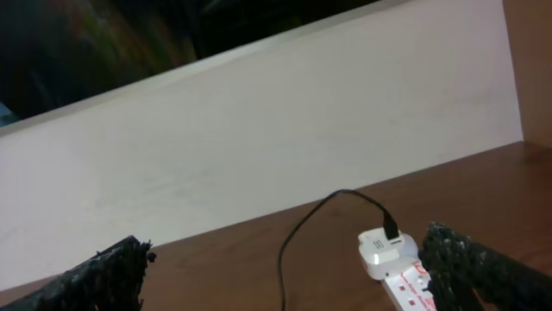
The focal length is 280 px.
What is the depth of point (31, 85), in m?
0.612
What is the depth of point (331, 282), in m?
0.392
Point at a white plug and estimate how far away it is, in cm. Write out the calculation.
Pixel: (388, 255)
Endpoints: (363, 259), (414, 242)
Span in pixels = √((414 - 363)² + (259 - 242)²) = 54 px
Physical span ≈ 6.7 cm
Depth = focal length × physical span / span in pixels = 280 × 6.7 / 54 = 34.7 cm
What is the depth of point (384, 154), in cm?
62.6
